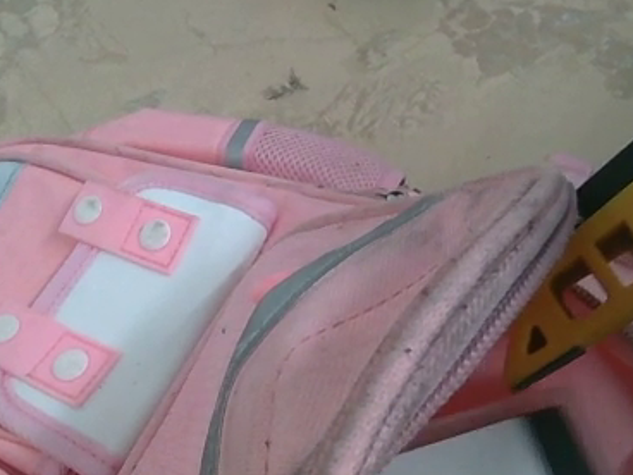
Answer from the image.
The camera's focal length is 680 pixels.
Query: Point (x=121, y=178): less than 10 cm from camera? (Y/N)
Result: N
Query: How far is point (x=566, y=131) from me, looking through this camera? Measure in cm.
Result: 43.4 cm
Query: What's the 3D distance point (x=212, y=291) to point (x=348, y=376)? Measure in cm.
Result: 16.7 cm
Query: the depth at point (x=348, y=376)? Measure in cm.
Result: 8.9 cm
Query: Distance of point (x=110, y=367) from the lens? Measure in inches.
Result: 9.1 in
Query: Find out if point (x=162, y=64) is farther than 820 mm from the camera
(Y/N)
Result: N
